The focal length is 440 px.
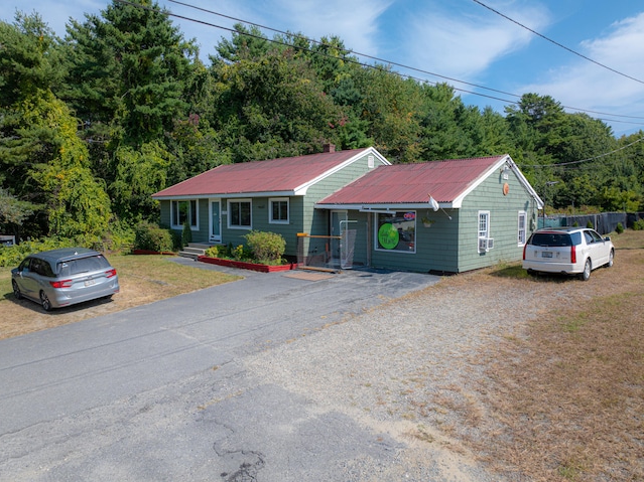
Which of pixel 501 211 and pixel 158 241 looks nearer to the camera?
pixel 501 211

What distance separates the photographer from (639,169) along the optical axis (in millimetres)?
64675

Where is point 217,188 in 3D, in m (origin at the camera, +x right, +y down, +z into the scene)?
(-5.34, -2.67, 22.67)

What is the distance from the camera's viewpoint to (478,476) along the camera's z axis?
4134mm

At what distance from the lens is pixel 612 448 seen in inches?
176

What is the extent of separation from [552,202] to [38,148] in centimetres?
5559

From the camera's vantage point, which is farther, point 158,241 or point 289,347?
point 158,241

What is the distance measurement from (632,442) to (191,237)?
21831 mm

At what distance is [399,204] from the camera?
15.8 metres

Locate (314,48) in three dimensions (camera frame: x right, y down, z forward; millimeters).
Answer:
(-807, -22093, 51062)

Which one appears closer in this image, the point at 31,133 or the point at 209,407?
the point at 209,407

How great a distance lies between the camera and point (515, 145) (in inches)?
2520

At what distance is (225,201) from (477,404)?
59.1 ft

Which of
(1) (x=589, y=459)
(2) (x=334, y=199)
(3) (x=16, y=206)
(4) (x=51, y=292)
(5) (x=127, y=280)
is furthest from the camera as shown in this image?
(3) (x=16, y=206)

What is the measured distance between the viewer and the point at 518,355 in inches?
288

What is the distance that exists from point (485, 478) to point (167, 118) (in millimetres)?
33583

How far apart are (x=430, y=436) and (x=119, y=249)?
24.6 metres

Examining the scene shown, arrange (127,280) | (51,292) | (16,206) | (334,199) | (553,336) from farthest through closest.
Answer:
(16,206)
(334,199)
(127,280)
(51,292)
(553,336)

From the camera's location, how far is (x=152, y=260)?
20913 mm

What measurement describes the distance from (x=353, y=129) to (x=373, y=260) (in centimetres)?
2320

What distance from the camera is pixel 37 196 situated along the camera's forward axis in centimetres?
2604

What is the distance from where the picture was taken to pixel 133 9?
30.2m

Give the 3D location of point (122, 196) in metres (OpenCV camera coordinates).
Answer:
(-12.87, -2.86, 28.69)
